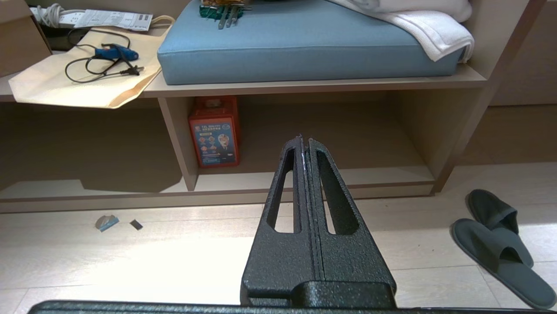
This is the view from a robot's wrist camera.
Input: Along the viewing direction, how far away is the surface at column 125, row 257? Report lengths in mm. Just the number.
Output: 820
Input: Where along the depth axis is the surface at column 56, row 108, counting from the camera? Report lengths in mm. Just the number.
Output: 1226
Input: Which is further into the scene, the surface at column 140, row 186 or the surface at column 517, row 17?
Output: surface at column 140, row 186
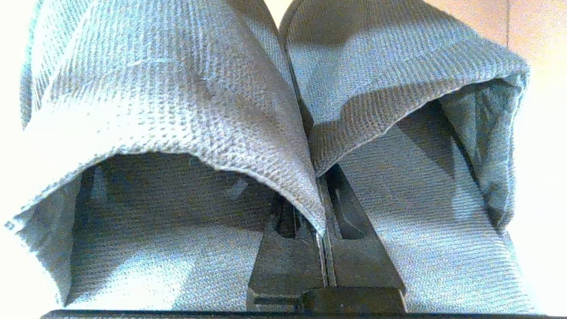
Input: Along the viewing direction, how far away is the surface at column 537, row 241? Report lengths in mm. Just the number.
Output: 367
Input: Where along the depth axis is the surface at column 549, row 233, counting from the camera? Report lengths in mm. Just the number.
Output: 365
